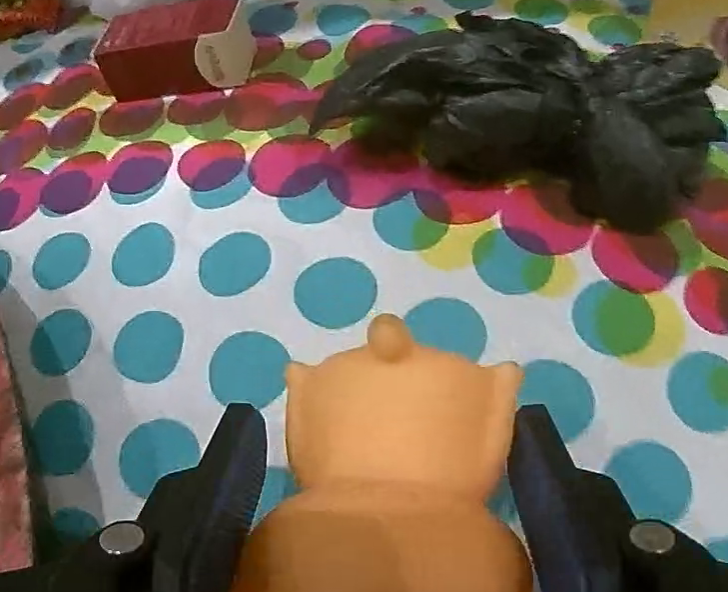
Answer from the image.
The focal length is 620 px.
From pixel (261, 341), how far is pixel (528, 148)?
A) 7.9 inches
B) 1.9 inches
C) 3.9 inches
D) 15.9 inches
C
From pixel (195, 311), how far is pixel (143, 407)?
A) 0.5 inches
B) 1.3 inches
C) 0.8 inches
B
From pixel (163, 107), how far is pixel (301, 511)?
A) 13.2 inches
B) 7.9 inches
B
